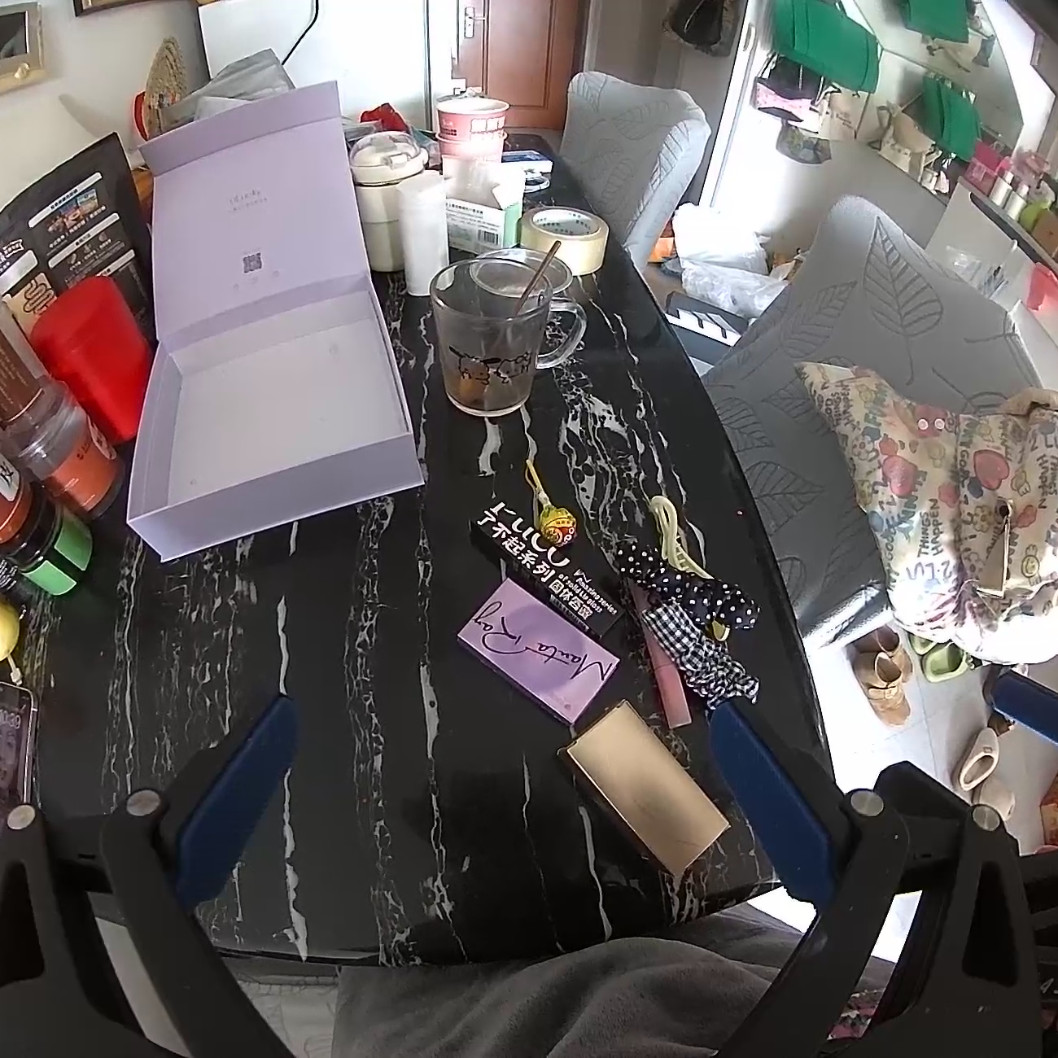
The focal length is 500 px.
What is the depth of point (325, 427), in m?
0.392
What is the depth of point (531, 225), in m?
0.485
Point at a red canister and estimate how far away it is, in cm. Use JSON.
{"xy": [115, 365], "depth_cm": 32.7}
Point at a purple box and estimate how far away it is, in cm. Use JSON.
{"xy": [526, 640], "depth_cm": 30.2}
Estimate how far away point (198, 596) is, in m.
0.324
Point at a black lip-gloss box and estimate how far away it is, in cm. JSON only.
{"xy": [508, 538], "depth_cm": 33.1}
